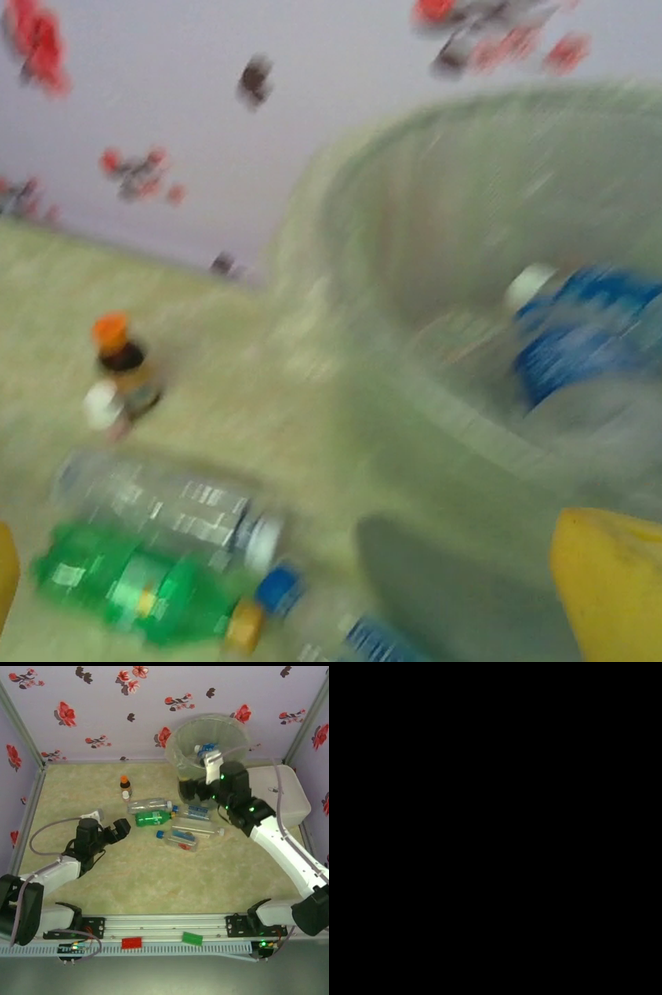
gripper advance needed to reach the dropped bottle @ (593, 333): 0.140m
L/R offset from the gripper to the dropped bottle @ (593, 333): Right 0.137m
